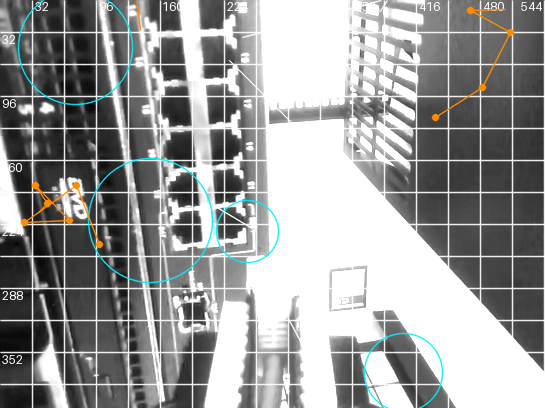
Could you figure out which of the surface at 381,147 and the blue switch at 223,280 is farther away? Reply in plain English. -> Of the surface at 381,147 and the blue switch at 223,280, the more remote from the camera is the surface at 381,147.
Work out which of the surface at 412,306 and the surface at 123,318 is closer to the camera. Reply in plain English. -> In the depth comparison of the surface at 412,306 and the surface at 123,318, the closer one is the surface at 123,318.
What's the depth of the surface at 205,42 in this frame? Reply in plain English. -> The distance from the camera to the surface at 205,42 comes out to 0.154 meters.
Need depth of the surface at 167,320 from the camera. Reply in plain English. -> The surface at 167,320 appears at a camera distance of 0.189 meters.
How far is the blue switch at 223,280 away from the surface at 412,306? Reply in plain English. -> As the crow flies, the blue switch at 223,280 to the surface at 412,306 is 3.428 meters.
